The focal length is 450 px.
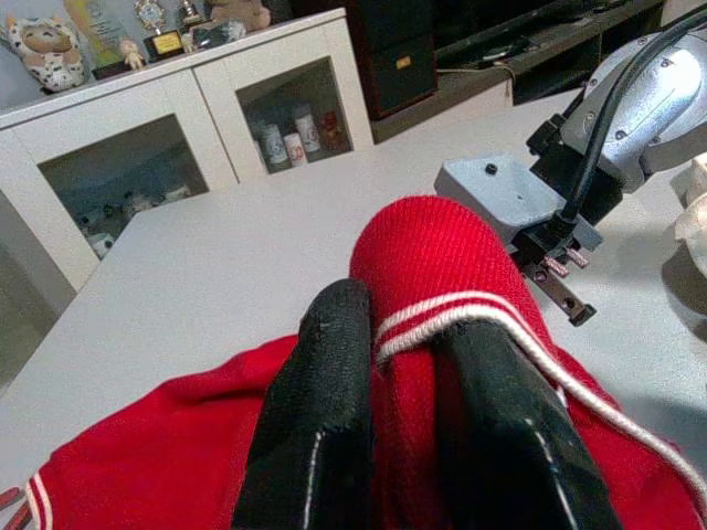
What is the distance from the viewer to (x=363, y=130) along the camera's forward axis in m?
1.074

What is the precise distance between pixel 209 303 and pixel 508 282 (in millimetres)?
379

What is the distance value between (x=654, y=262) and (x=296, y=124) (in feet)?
2.950

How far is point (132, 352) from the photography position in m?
0.384

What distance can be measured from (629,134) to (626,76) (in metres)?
0.028

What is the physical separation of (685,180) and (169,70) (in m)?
0.821

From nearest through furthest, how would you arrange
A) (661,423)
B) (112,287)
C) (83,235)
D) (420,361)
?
(420,361) < (661,423) < (112,287) < (83,235)

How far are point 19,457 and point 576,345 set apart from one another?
0.378 m

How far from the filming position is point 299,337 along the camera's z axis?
0.073 meters

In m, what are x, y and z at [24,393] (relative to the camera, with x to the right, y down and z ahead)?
(-0.279, 0.108, 0.376)

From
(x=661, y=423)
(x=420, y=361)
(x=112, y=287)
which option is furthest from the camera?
(x=112, y=287)

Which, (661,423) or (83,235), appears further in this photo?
(83,235)

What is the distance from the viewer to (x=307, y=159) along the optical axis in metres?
1.110

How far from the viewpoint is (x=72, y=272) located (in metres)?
0.813

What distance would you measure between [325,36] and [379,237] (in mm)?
993

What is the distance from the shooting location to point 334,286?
86 millimetres

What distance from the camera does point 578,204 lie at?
0.649 ft

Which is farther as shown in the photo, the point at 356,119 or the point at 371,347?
the point at 356,119

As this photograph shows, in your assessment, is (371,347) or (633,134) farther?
(633,134)

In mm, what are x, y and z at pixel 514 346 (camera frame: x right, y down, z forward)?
(24, 12, 67)

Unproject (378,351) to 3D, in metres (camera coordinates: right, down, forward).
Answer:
(0.004, 0.014, 0.074)

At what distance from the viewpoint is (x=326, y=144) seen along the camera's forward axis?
1.103 metres

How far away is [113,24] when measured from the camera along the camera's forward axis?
3.200ft
